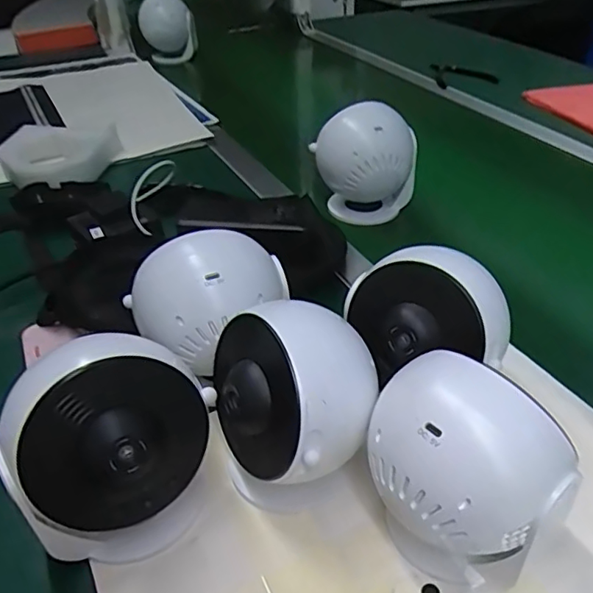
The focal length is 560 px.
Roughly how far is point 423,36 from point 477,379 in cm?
138.6

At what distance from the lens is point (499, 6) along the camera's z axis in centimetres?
214.0

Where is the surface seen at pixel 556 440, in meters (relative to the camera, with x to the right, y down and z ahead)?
(0.122, 0.067, 0.249)

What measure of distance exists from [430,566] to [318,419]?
0.11 meters

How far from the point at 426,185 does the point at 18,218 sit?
2.777 feet

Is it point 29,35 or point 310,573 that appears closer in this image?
point 310,573

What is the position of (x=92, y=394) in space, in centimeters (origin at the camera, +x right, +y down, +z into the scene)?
(-10.6, 5.2, 29.4)

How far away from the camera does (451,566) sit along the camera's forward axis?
1.007ft

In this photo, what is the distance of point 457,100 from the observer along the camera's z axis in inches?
40.97

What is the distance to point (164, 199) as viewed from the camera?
2.114ft

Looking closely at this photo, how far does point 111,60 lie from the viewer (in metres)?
1.24

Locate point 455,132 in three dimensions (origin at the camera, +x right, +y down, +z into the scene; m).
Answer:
(0.320, -0.326, 1.110)

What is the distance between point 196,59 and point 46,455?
1.15 m

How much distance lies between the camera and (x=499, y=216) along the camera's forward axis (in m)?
1.26

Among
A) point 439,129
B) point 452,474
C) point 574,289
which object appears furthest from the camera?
point 574,289

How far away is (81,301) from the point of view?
0.51 meters

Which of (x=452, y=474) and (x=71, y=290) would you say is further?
(x=71, y=290)

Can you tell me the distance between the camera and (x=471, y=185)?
121.8 cm

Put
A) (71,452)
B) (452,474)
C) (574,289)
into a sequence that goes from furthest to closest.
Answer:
(574,289) > (71,452) > (452,474)

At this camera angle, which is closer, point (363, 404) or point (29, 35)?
point (363, 404)

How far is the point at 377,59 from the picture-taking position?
1210mm

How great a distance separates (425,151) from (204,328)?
905mm

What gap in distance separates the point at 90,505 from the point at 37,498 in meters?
0.03
